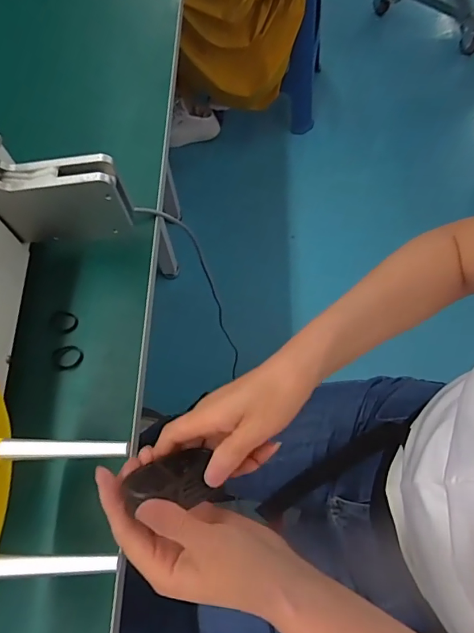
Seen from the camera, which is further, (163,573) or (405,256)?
(405,256)

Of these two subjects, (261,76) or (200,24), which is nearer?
(200,24)

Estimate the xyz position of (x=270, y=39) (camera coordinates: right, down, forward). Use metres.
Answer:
(0.088, -0.730, 1.154)

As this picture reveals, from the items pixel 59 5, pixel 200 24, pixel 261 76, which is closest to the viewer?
pixel 59 5

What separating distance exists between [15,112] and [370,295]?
916 mm

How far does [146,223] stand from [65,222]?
0.327ft

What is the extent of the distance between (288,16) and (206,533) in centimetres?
124.8

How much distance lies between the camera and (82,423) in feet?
1.334

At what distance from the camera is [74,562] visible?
0.731ft

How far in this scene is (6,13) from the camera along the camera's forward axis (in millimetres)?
742

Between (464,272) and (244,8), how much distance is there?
0.990m

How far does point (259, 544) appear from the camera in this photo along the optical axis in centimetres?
28.5

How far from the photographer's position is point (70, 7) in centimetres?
73.8

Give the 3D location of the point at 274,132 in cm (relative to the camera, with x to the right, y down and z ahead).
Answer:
(12.3, -59.6, 141.3)

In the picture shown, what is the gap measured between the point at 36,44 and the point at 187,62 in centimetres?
42.7

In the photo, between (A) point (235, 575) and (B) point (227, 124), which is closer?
(A) point (235, 575)

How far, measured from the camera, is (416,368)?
1.912ft

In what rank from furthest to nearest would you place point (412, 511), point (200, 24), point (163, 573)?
point (200, 24)
point (412, 511)
point (163, 573)

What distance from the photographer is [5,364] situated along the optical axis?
0.421 meters

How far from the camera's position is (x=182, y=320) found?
140.4 cm

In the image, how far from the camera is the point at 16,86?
0.886m

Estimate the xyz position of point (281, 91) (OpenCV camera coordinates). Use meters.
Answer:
(0.134, -0.684, 1.329)

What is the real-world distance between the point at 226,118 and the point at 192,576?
4.469 ft
